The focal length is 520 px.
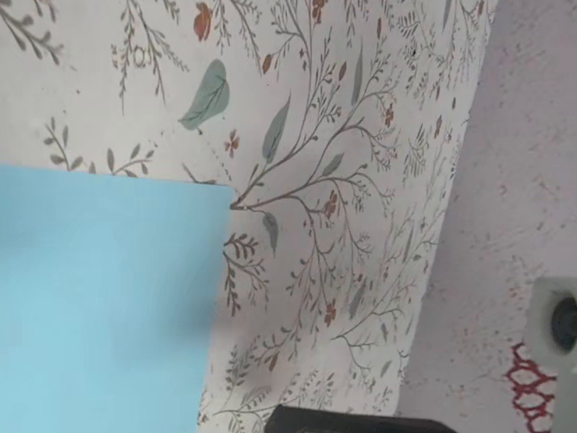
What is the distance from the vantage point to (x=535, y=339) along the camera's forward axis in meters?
0.26

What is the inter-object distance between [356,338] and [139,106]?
1.054 feet

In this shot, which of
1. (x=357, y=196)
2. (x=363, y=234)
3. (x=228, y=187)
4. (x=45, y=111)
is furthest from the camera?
(x=363, y=234)

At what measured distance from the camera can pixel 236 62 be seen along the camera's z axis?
9.17 inches

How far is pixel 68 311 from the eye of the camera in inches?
6.27

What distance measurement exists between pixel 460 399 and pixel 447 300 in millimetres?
104

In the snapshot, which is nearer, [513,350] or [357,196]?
[357,196]

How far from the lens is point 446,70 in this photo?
1.719ft

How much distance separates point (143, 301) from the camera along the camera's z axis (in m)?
0.20

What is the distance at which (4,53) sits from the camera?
12.7cm

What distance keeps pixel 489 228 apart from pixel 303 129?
42.4 centimetres

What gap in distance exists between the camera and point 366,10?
34.9 cm

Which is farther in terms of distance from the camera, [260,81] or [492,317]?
[492,317]

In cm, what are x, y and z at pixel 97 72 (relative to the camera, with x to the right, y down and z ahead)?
(-5.6, -4.2, 16.0)

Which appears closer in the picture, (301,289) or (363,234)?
(301,289)

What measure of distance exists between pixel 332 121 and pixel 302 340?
0.403ft

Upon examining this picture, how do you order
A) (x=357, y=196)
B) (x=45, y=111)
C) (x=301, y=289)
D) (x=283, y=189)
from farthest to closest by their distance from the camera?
(x=357, y=196)
(x=301, y=289)
(x=283, y=189)
(x=45, y=111)

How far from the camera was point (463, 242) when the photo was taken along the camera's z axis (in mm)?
684

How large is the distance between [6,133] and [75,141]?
0.086 feet

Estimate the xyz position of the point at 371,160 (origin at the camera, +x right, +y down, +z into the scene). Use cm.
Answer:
(4.7, -3.2, 40.7)

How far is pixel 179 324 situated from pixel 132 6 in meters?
0.12

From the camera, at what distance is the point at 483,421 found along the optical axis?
2.203 ft

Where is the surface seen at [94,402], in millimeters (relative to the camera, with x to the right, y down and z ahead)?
(-67, 63, 177)
